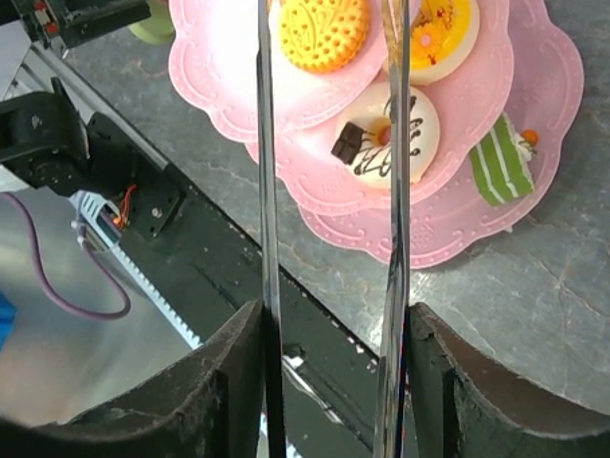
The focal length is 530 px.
Scanning sideways across the image, starting from which edge, right or left, would the pink tray at x=457, y=216 turn up sooner? Answer: right
To set a cup down right next to the pink tray at x=457, y=216, which side of the image should it go on, right or left? Answer: right
